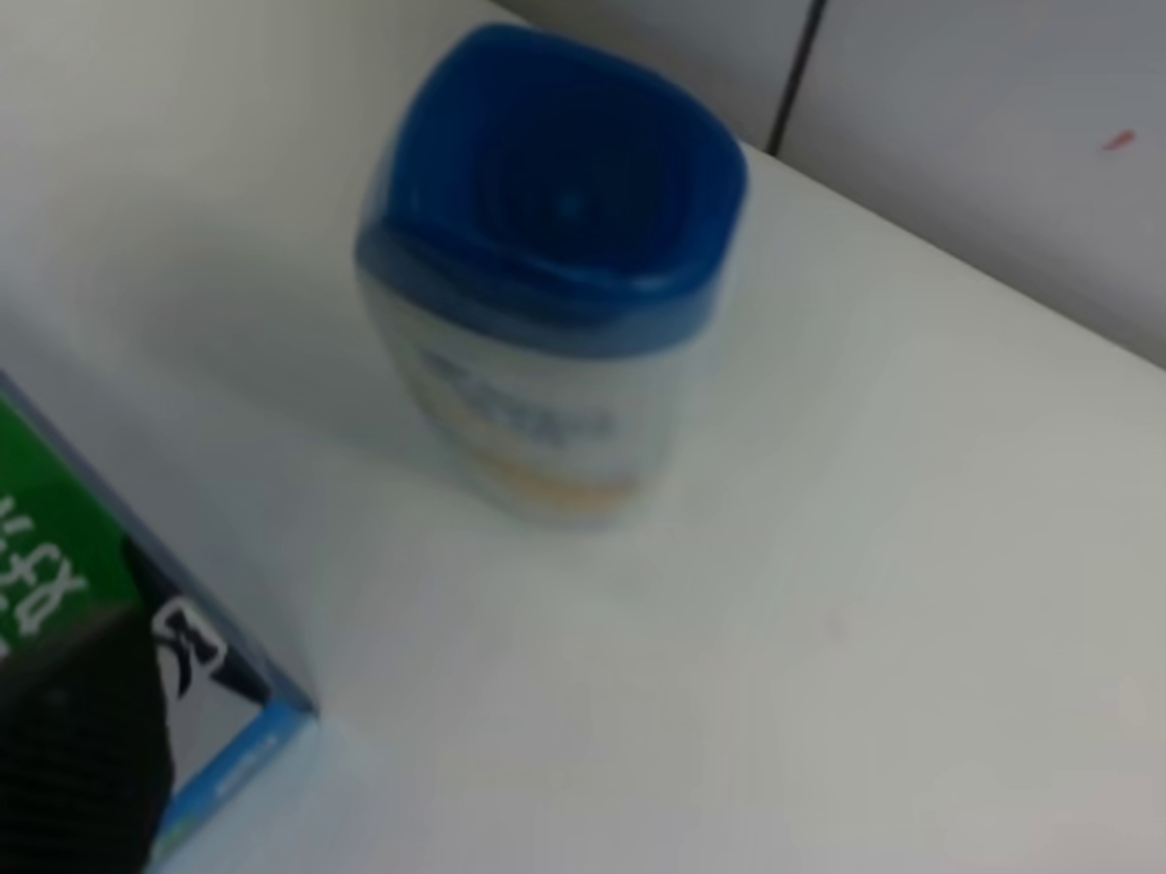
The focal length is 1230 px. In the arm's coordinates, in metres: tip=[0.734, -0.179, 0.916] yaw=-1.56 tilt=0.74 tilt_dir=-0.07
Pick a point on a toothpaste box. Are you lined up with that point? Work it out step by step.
Toothpaste box: at (79, 556)
Where the gripper would land if lowered vertically: (621, 778)
Gap right in the picture ~ -0.108 m
Gap up in the picture ~ 0.040 m
Picture right, in the arm's axes = (cos(yaw), sin(yaw)) = (cos(-1.56), sin(-1.56)) = (0.011, -1.000)
Picture up, in the arm's axes = (-sin(yaw), cos(yaw)) = (1.000, 0.011)
Move = gap right * picture right + gap up * picture up = -0.108 * (0.011, -1.000) + 0.040 * (1.000, 0.011) = (0.039, 0.108) m
Target = tip + move = (0.734, -0.179) + (0.039, 0.108) = (0.773, -0.071) m
Length of the move = sqrt(0.039**2 + 0.108**2) = 0.115 m
Lined up (within 0.02 m)? 0.115 >= 0.02, so no
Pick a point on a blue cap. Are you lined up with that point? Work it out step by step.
Blue cap: at (560, 194)
Where the gripper would land if lowered vertically: (621, 778)
Gap right in the picture ~ -0.014 m
Gap up in the picture ~ 0.059 m
Picture right, in the arm's axes = (cos(yaw), sin(yaw)) = (cos(-1.56), sin(-1.56)) = (0.011, -1.000)
Picture up, in the arm's axes = (-sin(yaw), cos(yaw)) = (1.000, 0.011)
Move = gap right * picture right + gap up * picture up = -0.014 * (0.011, -1.000) + 0.059 * (1.000, 0.011) = (0.059, 0.015) m
Target = tip + move = (0.734, -0.179) + (0.059, 0.015) = (0.793, -0.164) m
Length of the move = sqrt(0.059**2 + 0.015**2) = 0.061 m
Lined up (within 0.02 m)? 0.061 >= 0.02, so no
